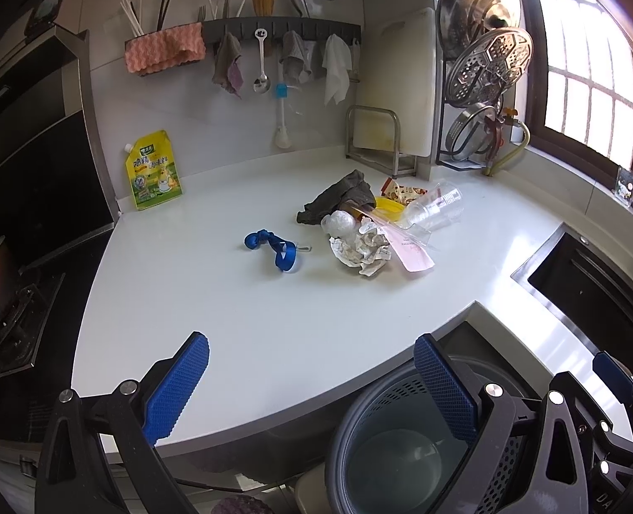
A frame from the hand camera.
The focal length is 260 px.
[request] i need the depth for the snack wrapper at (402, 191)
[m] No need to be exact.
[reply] I'd estimate 0.48m.
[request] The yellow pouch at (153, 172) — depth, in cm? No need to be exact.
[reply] It's about 50cm away.
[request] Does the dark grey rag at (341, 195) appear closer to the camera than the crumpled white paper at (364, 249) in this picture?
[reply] No.
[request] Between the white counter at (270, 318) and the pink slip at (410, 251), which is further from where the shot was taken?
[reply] The pink slip is further away.
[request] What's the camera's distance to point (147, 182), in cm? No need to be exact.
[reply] Approximately 50cm.
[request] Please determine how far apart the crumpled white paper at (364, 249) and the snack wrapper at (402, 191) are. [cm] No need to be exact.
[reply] Approximately 25cm.
